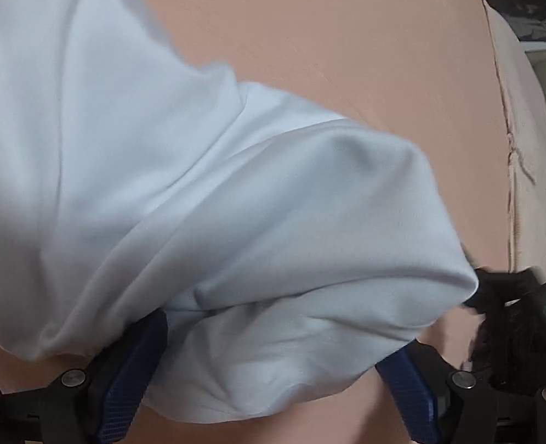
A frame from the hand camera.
| depth at the pale white garment at x=64, y=130 | 9.8 cm |
| less depth (the spot at x=249, y=5 vs the spot at x=48, y=192) | the spot at x=48, y=192 |
| Distance (the spot at x=385, y=114, the pale white garment at x=64, y=130) | 26.6 cm |
| distance camera to the spot at x=218, y=13 | 18.4 cm |
| nearer of the spot at x=385, y=114 and the spot at x=84, y=271 | the spot at x=84, y=271 |
